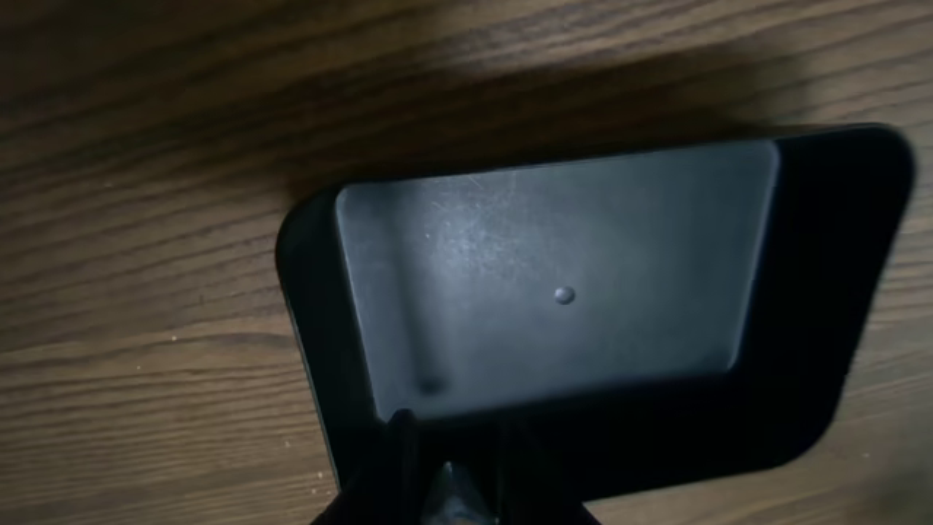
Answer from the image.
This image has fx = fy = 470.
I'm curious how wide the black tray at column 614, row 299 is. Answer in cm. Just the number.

18.3

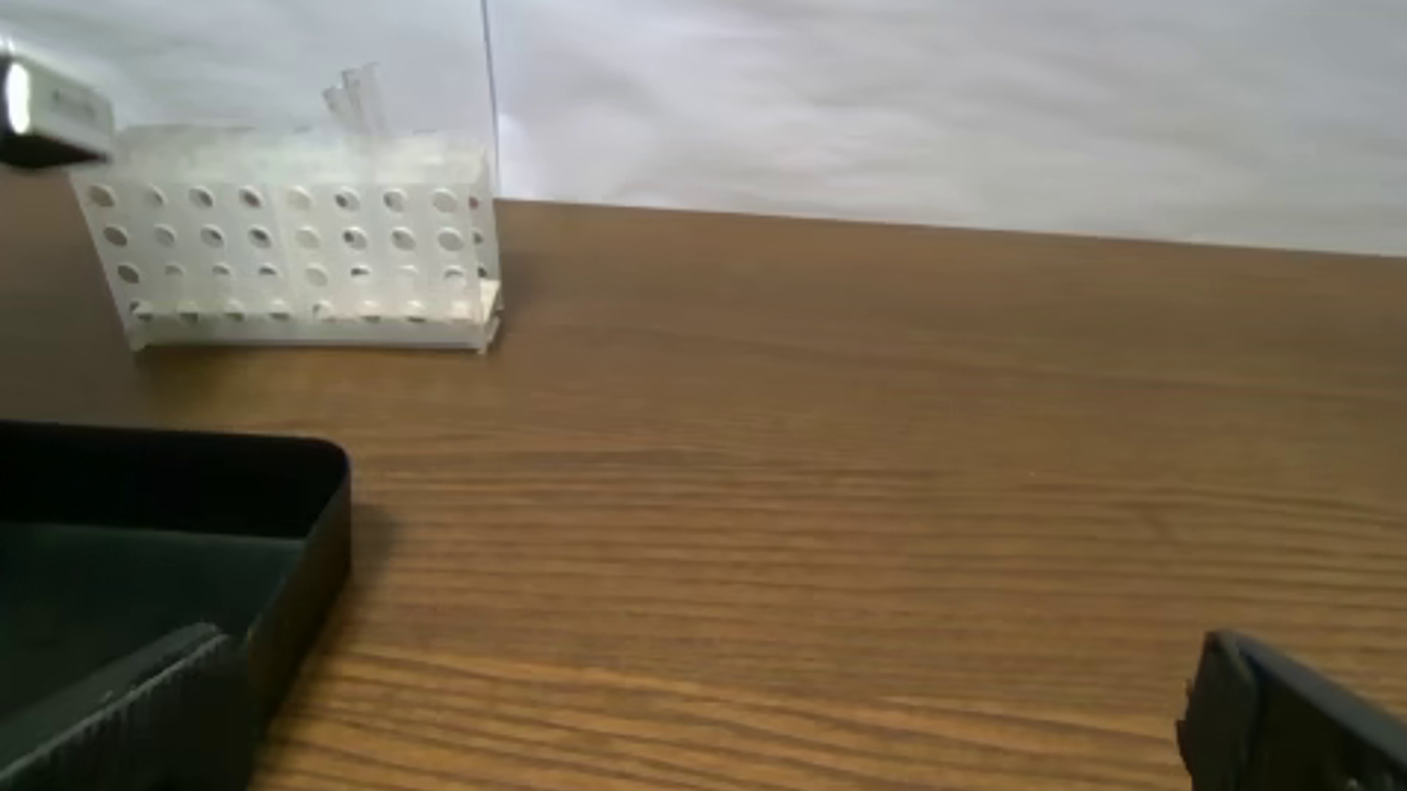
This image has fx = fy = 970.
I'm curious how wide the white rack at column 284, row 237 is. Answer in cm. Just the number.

10.2

